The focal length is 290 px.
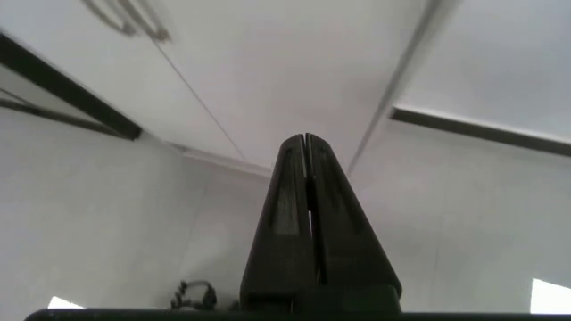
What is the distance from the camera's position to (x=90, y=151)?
1.129m

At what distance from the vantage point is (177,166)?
42.55 inches

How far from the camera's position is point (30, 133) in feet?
3.857

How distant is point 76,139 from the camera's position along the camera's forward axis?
1147mm

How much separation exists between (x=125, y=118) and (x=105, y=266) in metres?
0.530

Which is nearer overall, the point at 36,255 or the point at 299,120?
the point at 299,120

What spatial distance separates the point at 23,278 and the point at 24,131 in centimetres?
57.5

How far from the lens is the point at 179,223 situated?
1.035 m

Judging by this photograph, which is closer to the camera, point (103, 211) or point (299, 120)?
point (299, 120)

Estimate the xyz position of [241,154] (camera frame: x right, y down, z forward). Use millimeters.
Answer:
(-129, -16, 901)

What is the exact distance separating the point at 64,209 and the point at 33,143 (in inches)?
12.66

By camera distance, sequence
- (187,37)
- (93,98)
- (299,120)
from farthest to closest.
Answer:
(93,98)
(299,120)
(187,37)

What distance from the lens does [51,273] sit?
103.9 centimetres

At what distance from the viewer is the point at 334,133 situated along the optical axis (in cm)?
54.1

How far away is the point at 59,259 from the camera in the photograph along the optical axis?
3.434 feet

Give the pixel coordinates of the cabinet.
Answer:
(268,80)

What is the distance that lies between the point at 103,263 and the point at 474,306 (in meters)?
1.226

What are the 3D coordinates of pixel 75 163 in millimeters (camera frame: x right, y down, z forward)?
(-807, 14, 1125)
